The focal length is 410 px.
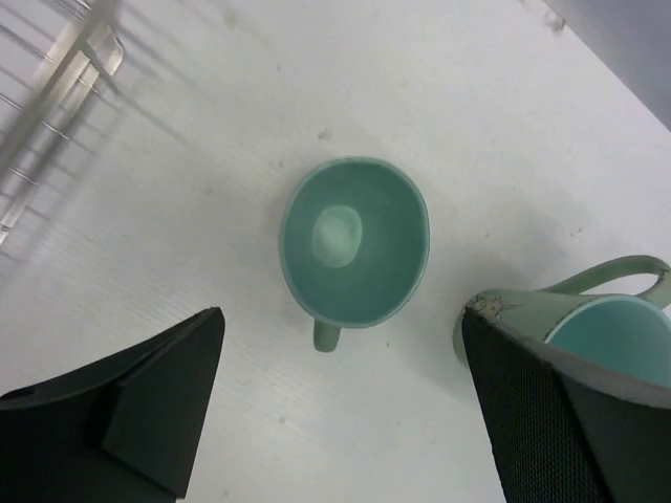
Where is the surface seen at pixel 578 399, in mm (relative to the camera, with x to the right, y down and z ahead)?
(42, 26, 74)

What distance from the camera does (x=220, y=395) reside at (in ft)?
0.914

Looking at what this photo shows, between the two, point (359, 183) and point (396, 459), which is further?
point (396, 459)

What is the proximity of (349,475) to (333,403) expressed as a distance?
0.061 metres

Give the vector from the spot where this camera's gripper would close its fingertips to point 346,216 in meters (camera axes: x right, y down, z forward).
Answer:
(0.003, -0.046, 0.128)

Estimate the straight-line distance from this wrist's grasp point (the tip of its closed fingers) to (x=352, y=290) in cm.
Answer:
11.0

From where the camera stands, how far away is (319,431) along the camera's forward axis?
0.986 feet

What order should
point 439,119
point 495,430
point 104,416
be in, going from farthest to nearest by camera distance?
point 439,119 → point 495,430 → point 104,416

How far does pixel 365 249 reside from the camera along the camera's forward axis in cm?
27.8

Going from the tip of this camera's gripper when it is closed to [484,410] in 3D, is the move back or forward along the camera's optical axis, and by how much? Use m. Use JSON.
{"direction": "back", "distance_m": 0.026}

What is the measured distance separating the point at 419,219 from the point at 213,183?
13.0 cm

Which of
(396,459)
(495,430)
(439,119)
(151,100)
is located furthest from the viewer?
(396,459)

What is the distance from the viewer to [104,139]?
0.241 meters

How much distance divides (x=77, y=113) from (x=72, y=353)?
0.144 meters

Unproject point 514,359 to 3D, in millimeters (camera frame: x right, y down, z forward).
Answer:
(42, 25, 102)

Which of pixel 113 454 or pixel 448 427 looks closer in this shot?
pixel 113 454

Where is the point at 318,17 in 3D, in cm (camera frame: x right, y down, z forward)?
(-1.6, -15.4, 26.1)

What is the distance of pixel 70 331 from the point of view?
0.821ft

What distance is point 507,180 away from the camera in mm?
311

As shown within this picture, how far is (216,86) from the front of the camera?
0.826 ft

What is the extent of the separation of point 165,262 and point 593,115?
338mm

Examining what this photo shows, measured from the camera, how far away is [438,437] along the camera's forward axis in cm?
32.7

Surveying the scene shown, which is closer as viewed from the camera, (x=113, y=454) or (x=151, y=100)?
(x=113, y=454)

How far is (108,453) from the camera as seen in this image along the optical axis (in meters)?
0.077

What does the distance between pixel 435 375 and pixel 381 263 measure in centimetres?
11.3

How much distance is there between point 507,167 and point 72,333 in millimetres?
318

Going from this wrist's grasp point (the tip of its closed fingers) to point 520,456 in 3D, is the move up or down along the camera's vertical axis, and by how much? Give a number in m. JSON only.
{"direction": "down", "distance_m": 0.030}
